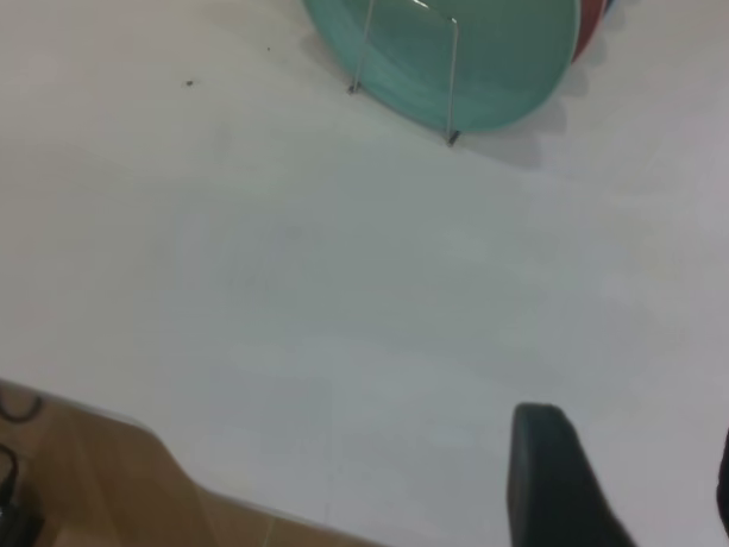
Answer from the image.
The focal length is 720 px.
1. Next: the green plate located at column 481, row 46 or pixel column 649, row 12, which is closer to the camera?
The green plate located at column 481, row 46.
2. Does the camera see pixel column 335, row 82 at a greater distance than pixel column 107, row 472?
Nope.
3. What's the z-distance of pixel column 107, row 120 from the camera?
0.514 m.
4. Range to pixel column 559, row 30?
0.448 m.
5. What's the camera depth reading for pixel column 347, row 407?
0.431 m.
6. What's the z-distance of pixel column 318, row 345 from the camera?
0.447 m.
